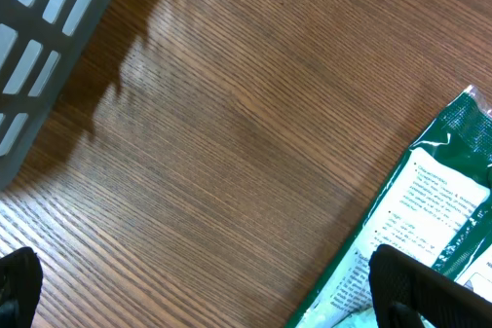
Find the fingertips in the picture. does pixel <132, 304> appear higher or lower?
lower
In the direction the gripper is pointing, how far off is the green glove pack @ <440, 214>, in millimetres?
88 mm
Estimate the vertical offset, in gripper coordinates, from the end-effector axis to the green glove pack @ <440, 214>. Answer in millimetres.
48 mm down
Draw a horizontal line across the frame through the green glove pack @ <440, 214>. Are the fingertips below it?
yes
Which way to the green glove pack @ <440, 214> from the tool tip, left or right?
right
